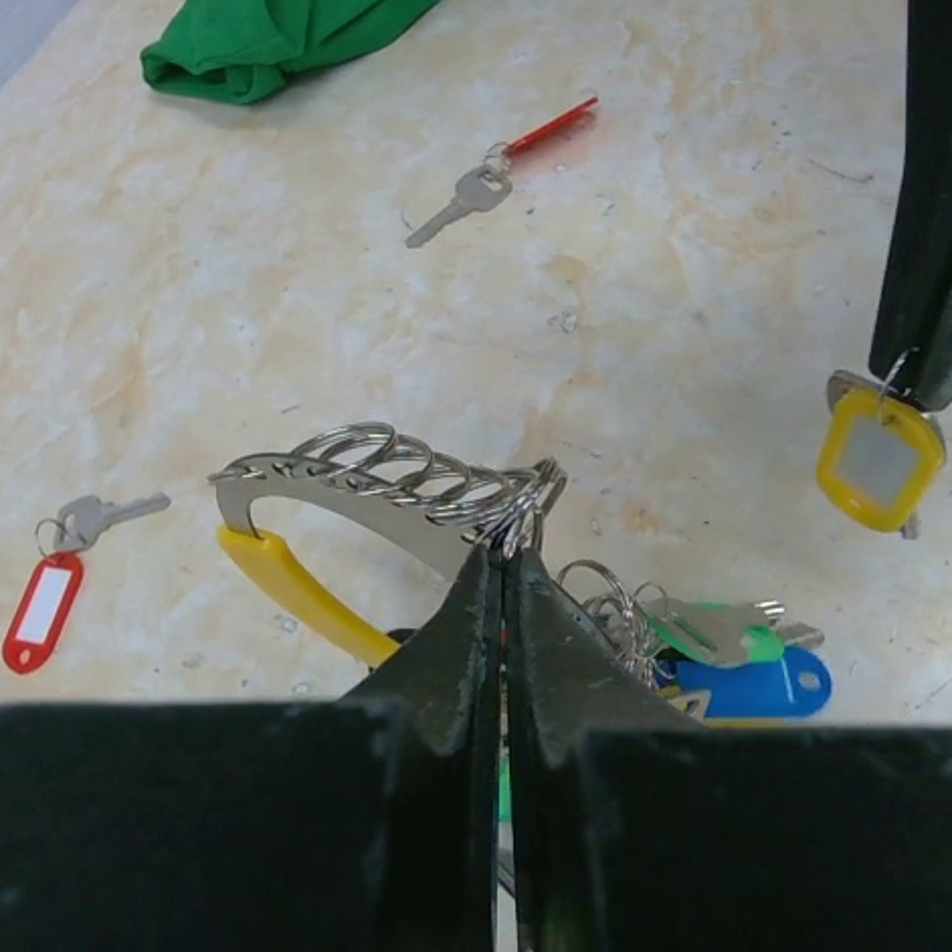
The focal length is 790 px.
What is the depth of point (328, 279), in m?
0.352
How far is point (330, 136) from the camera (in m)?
0.396
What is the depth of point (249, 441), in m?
0.324
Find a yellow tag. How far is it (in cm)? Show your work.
Position in the image: (882, 465)
Endpoints: (826, 436), (933, 480)
Size in the image = sqrt((933 - 826)^2 + (480 - 436)^2) = 116 px
Actual size: about 2.1 cm
Distance from the camera = focal length * actual size / size in the image = 790 * 2.1 / 116 = 14.3 cm
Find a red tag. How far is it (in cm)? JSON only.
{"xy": [51, 599], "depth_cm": 31.2}
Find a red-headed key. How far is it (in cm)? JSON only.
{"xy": [498, 168], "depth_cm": 35.3}
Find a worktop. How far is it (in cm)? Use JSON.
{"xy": [716, 265], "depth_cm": 30.3}
